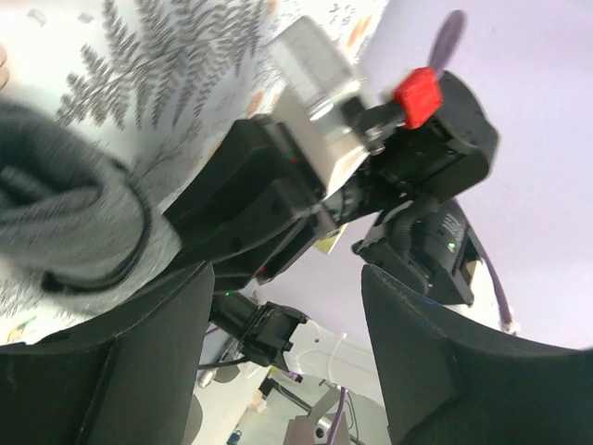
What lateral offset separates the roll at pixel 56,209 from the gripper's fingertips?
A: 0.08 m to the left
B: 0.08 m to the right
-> A
